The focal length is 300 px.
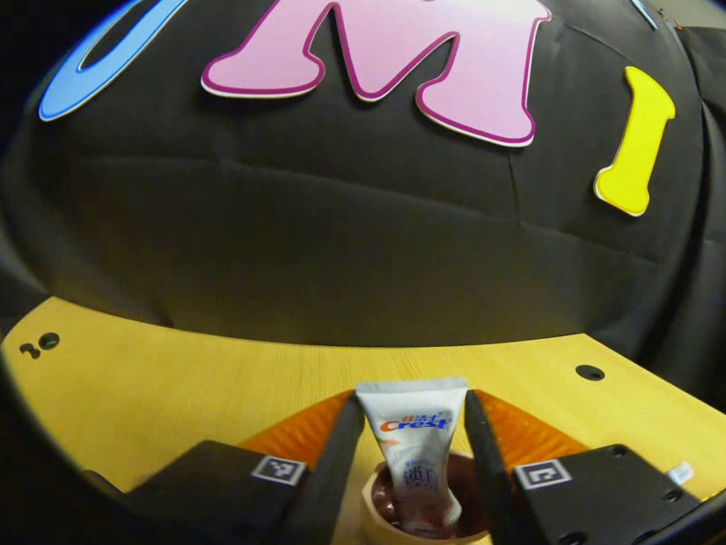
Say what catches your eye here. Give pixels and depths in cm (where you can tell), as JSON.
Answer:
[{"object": "toothpaste", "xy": [414, 456], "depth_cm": 11.6}, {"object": "cup", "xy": [384, 525]}]

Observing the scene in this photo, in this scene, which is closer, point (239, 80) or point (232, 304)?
point (239, 80)

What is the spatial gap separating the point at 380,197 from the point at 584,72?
355mm

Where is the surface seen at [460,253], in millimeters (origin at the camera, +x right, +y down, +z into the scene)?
(113, -26, 326)

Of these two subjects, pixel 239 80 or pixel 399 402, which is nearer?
pixel 399 402

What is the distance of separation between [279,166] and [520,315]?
383 mm

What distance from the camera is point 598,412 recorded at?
8.98 inches

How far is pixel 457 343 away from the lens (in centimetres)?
38.6

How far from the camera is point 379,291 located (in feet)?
1.130

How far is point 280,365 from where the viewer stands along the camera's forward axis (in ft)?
1.056

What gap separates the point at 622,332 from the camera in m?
0.432

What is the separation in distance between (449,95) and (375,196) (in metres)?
0.146

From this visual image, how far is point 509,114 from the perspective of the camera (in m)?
0.250

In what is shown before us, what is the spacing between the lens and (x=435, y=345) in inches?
15.17

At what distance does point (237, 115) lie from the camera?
232mm

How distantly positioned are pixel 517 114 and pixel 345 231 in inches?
9.68

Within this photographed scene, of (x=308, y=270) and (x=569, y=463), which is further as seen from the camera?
(x=308, y=270)

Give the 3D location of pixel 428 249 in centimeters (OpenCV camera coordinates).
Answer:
(7.3, -2.9, 32.3)
